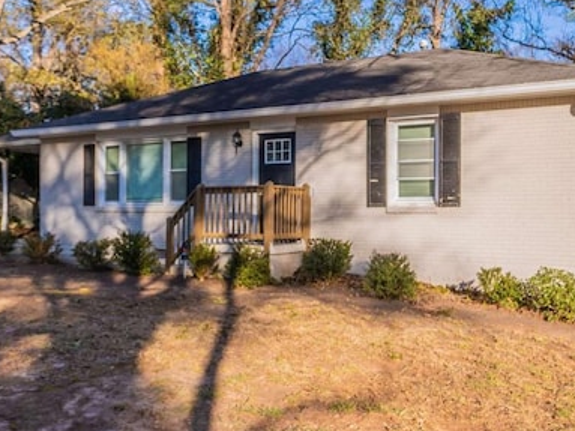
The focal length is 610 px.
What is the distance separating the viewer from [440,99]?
28.4 ft

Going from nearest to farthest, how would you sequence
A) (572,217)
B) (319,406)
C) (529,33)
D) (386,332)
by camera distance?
1. (319,406)
2. (386,332)
3. (572,217)
4. (529,33)

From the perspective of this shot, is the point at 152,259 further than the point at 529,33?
No

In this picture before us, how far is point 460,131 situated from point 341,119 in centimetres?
198

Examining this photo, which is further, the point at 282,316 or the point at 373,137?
the point at 373,137

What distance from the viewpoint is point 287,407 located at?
4.36 meters

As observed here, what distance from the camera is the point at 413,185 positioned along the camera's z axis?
375 inches

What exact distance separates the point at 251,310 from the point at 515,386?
3.44 meters

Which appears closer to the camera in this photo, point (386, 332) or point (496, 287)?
point (386, 332)

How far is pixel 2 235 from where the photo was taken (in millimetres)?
12878

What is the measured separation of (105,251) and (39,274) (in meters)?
1.17

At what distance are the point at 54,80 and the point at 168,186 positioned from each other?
10.7 metres

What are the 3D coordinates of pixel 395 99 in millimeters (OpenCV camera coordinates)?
(1602, -1715, 9017)

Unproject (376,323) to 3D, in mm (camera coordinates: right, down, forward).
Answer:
(987, 1199, 6889)

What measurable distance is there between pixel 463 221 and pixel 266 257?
117 inches

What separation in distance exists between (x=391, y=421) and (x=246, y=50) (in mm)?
22521

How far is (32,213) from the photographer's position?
19325 mm

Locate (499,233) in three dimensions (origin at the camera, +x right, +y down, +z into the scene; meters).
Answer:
(3.03, 0.25, 8.77)

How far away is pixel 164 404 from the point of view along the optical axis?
436 cm

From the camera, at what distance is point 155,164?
12.0 metres

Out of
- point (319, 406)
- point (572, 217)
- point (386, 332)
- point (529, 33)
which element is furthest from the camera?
point (529, 33)

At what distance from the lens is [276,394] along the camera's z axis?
15.2ft

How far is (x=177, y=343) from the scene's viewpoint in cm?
598
